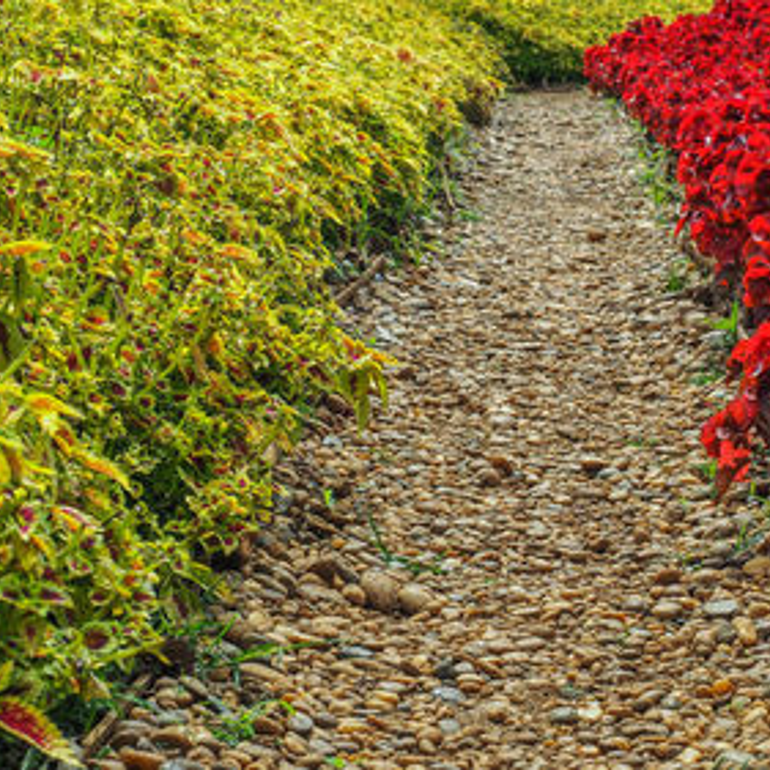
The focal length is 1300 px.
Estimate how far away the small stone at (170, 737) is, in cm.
262.5
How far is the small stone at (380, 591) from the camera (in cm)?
352.6
